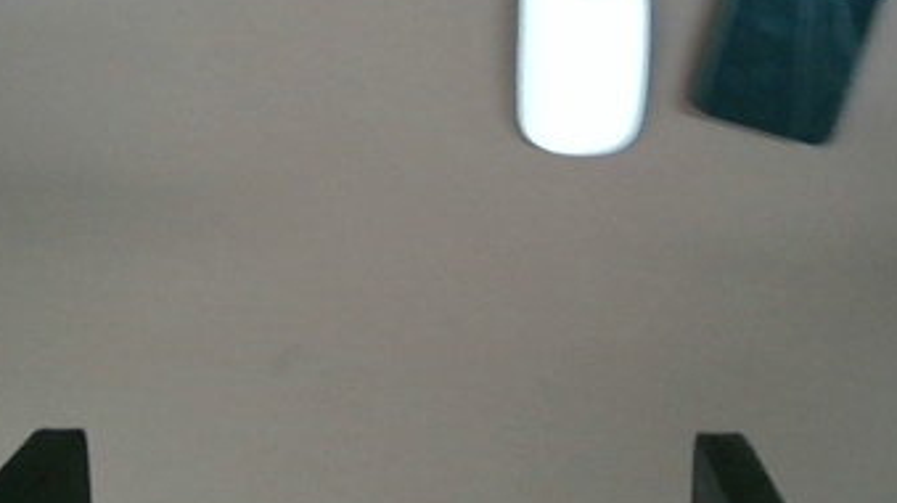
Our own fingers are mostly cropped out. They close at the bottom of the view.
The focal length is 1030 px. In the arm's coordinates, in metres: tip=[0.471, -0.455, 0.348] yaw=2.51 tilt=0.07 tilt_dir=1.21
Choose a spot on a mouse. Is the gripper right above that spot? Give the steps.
Mouse: at (586, 35)
Going straight down, the gripper lands at: (421, 116)
Error right in the image ≈ 0.079 m
Error up in the image ≈ 0.041 m
Image right, in the arm's axes = (cos(yaw), sin(yaw)) = (cos(2.51), sin(2.51)) = (-0.807, 0.590)
Image up, in the arm's axes = (-sin(yaw), cos(yaw)) = (-0.590, -0.807)
Move = error right × image right + error up × image up = 0.079 × (-0.807, 0.590) + 0.041 × (-0.590, -0.807) = (-0.088, 0.014) m
Target = tip + move = (0.471, -0.455) + (-0.088, 0.014) = (0.383, -0.441) m
Length of the move = √((-0.088)² + 0.014²) = 0.089 m
Lined up (within 0.02 m)? 0.089 ≥ 0.02, so no
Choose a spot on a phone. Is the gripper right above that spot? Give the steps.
Phone: at (787, 46)
Going straight down, the gripper lands at: (421, 116)
Error right in the image ≈ 0.178 m
Error up in the image ≈ 0.032 m
Image right, in the arm's axes = (cos(yaw), sin(yaw)) = (cos(2.51), sin(2.51)) = (-0.807, 0.590)
Image up, in the arm's axes = (-sin(yaw), cos(yaw)) = (-0.590, -0.807)
Move = error right × image right + error up × image up = 0.178 × (-0.807, 0.590) + 0.032 × (-0.590, -0.807) = (-0.163, 0.079) m
Target = tip + move = (0.471, -0.455) + (-0.163, 0.079) = (0.308, -0.376) m
Length of the move = √((-0.163)² + 0.079²) = 0.181 m
Lined up (within 0.02 m)? 0.181 ≥ 0.02, so no
